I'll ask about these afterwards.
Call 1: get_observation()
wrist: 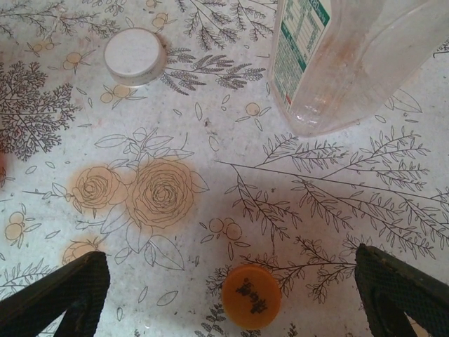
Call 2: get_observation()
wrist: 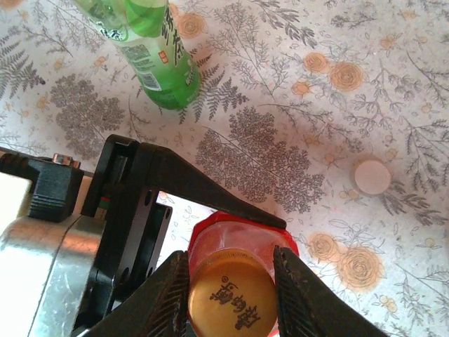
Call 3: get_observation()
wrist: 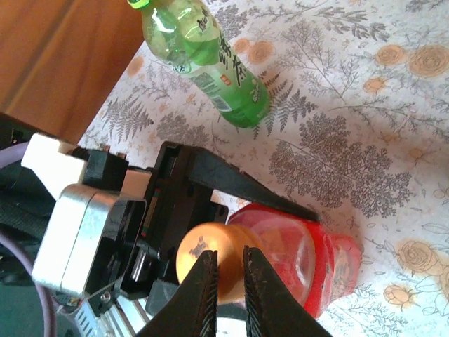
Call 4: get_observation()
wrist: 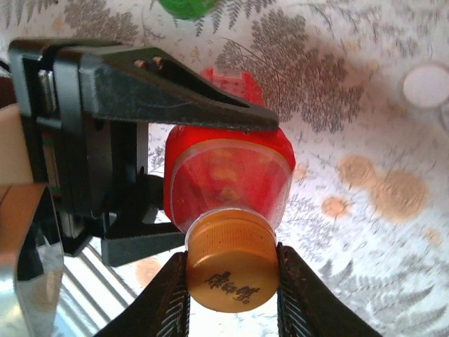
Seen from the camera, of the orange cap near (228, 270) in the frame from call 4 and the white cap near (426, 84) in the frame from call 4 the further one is the white cap.
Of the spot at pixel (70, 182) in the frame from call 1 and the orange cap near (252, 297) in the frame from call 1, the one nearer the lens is the orange cap near (252, 297) in the frame from call 1.
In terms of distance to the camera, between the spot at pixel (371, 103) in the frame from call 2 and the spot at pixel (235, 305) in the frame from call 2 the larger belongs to the spot at pixel (371, 103) in the frame from call 2.
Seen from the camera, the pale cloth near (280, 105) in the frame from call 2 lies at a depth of 13.0 inches.
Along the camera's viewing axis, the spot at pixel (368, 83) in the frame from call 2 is 12.7 inches out.
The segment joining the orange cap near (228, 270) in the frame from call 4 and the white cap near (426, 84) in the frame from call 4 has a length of 10.3 inches.
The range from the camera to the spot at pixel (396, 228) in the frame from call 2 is 11.3 inches.
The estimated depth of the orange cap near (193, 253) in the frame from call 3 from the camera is 4.0 inches.
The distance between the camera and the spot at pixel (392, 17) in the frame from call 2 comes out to 13.3 inches.
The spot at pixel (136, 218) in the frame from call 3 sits 5.5 inches from the camera.
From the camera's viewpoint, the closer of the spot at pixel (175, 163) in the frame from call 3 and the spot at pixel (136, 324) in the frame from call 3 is the spot at pixel (175, 163) in the frame from call 3.
